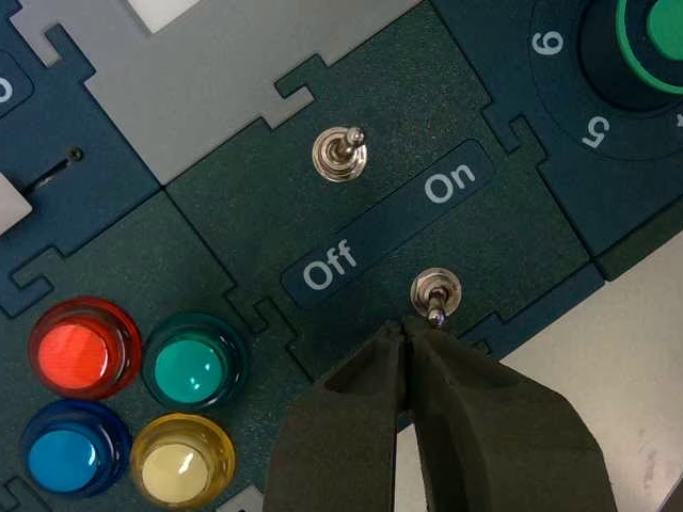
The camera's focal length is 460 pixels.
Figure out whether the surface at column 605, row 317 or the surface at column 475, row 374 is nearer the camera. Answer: The surface at column 475, row 374
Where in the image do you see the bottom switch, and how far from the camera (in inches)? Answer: column 434, row 293, 6 inches
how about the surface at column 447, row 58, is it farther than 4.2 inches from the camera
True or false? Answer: True
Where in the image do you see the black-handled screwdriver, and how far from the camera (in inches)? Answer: Not in this picture
